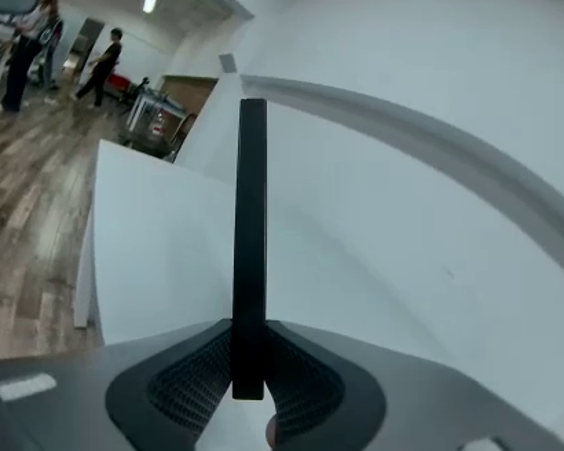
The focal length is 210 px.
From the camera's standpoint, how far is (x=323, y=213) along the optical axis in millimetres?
1141

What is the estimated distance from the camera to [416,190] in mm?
874

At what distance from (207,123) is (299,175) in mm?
1322

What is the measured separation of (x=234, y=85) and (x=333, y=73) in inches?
47.58

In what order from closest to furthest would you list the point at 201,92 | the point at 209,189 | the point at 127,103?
the point at 209,189 → the point at 201,92 → the point at 127,103

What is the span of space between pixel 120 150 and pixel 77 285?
48.2 cm

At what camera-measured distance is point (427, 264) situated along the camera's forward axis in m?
0.798

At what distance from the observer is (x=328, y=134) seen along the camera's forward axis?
47.67 inches

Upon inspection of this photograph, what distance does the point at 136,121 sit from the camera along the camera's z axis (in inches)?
101.40

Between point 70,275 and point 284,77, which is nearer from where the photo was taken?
point 70,275

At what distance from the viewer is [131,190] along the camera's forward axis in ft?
0.946

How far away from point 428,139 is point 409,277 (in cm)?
63.7

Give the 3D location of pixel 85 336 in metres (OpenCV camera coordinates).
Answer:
(-0.735, 0.441, 0.535)

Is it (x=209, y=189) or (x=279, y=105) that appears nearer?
(x=209, y=189)

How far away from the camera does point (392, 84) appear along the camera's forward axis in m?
0.849

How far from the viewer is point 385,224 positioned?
935 mm

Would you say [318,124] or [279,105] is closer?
[318,124]

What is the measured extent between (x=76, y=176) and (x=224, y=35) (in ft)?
9.839

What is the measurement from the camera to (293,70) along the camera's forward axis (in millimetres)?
1288

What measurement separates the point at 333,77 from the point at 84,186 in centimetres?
189.7

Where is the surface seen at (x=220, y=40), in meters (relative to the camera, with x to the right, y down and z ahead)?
(-0.864, -2.891, 2.471)

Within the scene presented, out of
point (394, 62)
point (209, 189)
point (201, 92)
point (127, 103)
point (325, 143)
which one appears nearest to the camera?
point (209, 189)

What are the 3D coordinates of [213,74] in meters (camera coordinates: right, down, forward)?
(-0.858, -2.021, 2.294)
